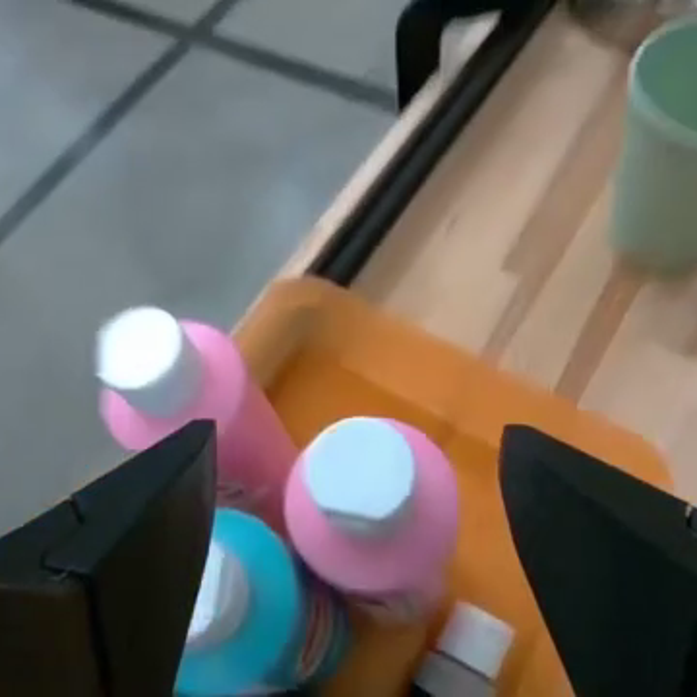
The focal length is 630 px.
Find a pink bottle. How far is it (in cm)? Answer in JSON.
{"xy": [372, 515], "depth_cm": 14.6}
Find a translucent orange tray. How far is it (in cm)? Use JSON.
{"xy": [343, 361], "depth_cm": 34.3}
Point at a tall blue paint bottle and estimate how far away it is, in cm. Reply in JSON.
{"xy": [270, 622], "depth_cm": 16.2}
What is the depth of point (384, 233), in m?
0.380
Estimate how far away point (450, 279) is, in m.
0.360
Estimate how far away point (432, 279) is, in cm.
36.2
